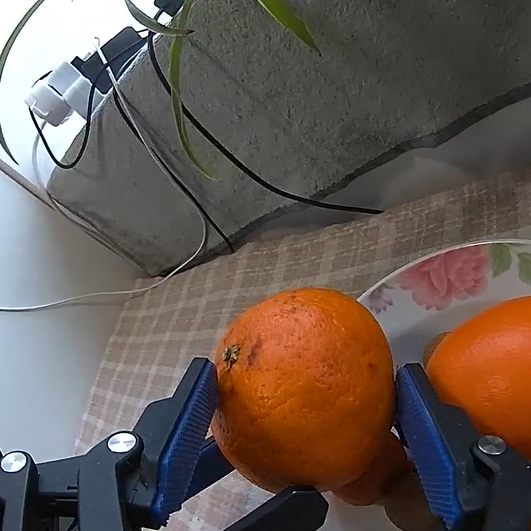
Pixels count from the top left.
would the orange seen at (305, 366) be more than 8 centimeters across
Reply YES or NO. NO
